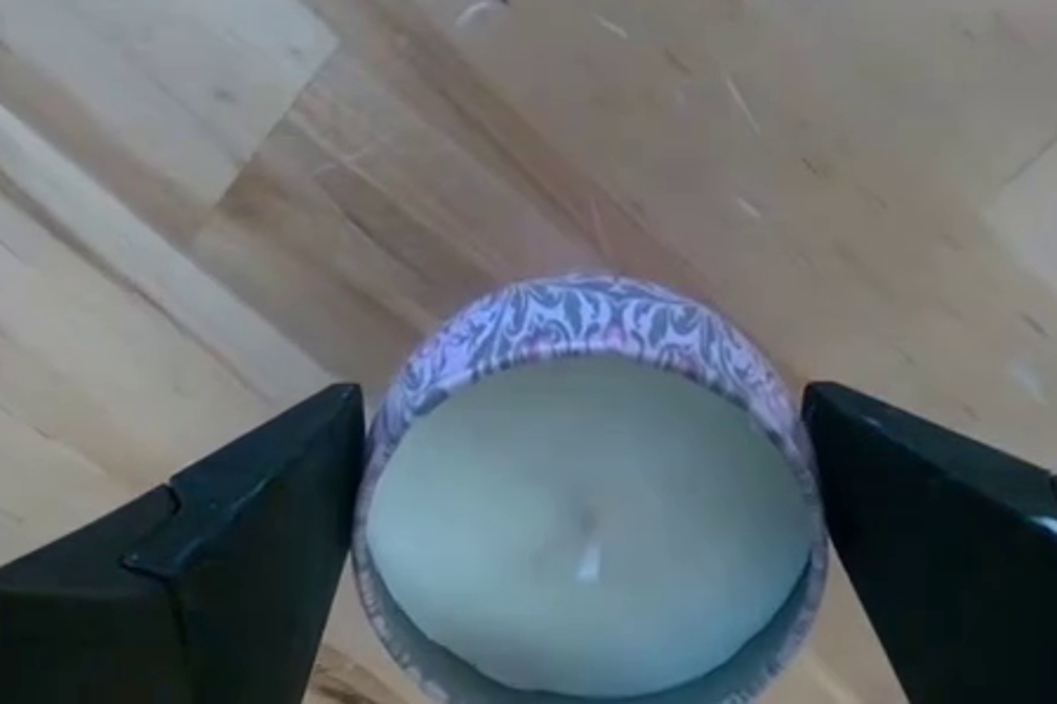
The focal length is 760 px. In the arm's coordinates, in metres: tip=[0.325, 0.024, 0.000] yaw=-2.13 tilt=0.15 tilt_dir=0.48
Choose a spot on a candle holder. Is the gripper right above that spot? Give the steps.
Candle holder: at (587, 316)
Where the gripper would land: (599, 409)
Offset right in the image ≈ -0.001 m
Offset up in the image ≈ 0.019 m
Image right, in the arm's axes = (cos(yaw), sin(yaw)) = (cos(-2.13), sin(-2.13)) = (-0.531, -0.848)
Image up, in the arm's axes = (-sin(yaw), cos(yaw)) = (0.848, -0.531)
Move = offset right × image right + offset up × image up = -0.001 × (-0.531, -0.848) + 0.019 × (0.848, -0.531) = (0.017, -0.009) m
Goal = tip + move = (0.325, 0.024) + (0.017, -0.009) = (0.342, 0.015) m
Distance to move = √(0.017² + (-0.009)²) = 0.019 m
Lined up (within 0.02 m)? 0.019 < 0.02, so yes
